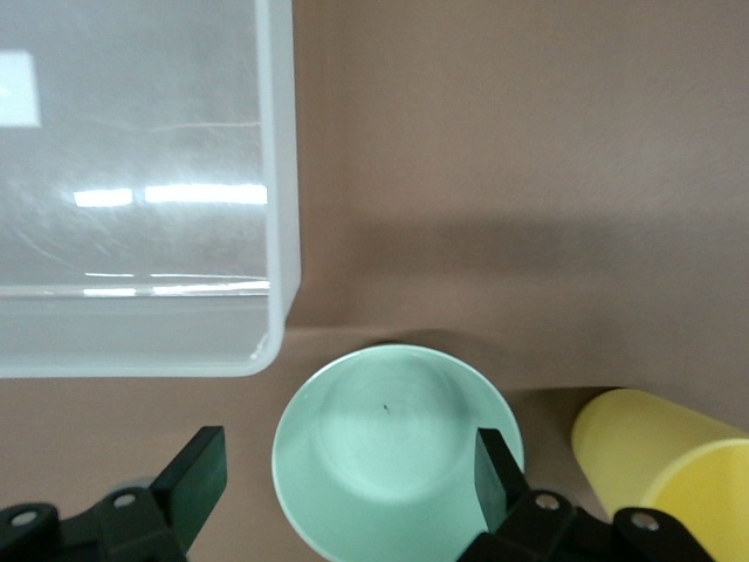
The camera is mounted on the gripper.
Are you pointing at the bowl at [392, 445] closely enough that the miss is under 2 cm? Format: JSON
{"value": false}

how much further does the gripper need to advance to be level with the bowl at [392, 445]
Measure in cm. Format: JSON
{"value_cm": 9.3}

